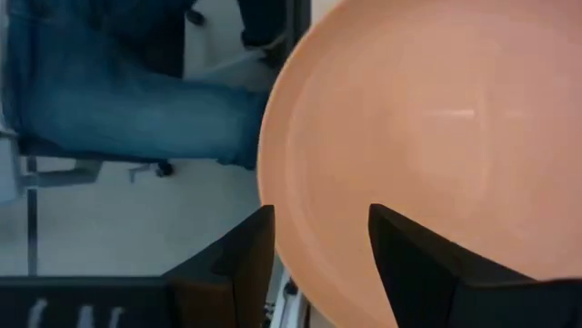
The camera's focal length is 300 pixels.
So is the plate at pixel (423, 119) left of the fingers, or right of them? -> right
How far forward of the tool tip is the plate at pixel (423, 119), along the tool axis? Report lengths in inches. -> 4.1 inches
